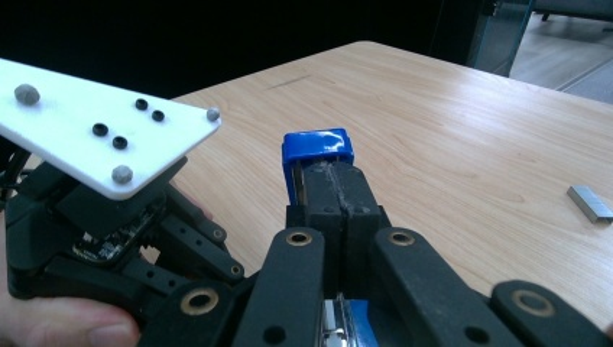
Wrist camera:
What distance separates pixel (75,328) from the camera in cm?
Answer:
about 11.8 centimetres
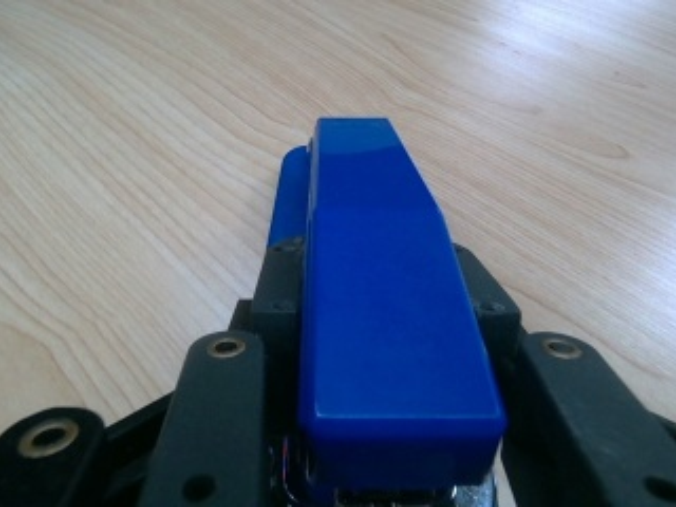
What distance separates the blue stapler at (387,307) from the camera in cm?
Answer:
about 7.5 centimetres
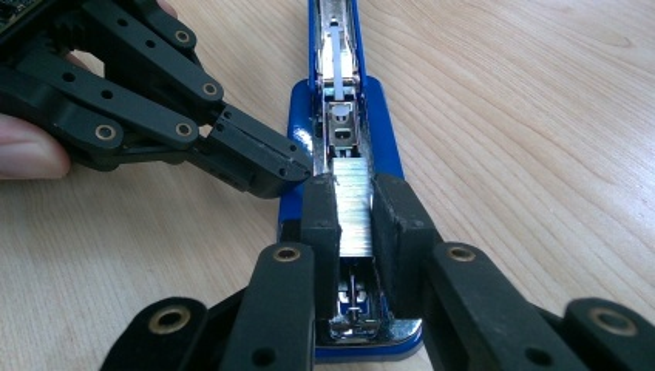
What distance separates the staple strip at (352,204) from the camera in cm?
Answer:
about 9.7 centimetres
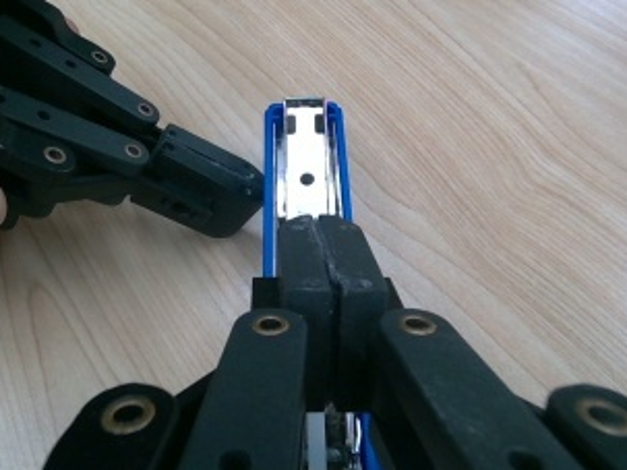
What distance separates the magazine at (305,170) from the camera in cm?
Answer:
about 11.5 centimetres
